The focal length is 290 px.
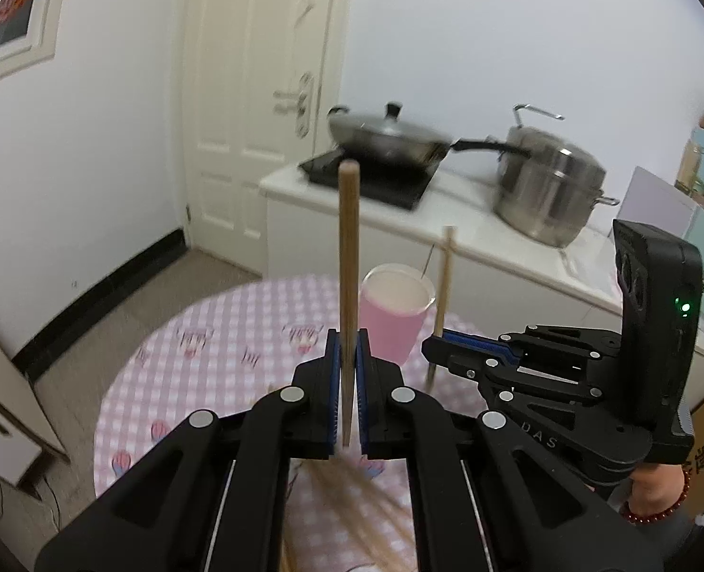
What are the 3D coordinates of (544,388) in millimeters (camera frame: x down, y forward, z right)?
(50, 111, 90)

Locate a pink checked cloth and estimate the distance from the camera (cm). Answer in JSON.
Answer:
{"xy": [203, 352], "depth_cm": 34.1}

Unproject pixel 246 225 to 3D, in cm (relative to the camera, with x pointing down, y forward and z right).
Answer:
(-29.7, 138.9, -52.8)

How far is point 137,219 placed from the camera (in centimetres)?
127.6

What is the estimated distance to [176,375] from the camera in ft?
1.000

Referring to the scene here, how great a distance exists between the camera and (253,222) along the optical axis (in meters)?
1.358

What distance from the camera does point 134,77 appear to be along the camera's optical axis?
0.840 meters

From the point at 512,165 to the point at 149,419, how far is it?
0.795 meters

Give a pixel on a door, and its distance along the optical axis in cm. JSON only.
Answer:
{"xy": [250, 114], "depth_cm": 103.2}

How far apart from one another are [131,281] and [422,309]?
166.7 cm

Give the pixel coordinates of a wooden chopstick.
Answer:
(347, 257)

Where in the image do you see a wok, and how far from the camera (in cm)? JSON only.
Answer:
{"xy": [388, 143], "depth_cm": 56.4}

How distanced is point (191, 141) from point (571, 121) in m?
1.664

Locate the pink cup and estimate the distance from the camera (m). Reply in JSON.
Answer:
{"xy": [395, 311], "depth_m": 0.295}

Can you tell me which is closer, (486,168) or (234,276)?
(486,168)

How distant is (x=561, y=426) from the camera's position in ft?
0.285

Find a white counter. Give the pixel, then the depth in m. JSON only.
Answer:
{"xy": [488, 238], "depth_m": 0.551}

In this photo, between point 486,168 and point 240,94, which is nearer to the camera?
point 486,168

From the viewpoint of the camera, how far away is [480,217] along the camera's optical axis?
0.632 metres

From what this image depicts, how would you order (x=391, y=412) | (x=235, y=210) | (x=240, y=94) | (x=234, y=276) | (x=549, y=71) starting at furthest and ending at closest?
(x=234, y=276) → (x=235, y=210) → (x=240, y=94) → (x=549, y=71) → (x=391, y=412)

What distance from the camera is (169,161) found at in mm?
1325

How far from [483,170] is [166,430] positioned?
3.382ft

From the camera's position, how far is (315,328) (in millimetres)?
403
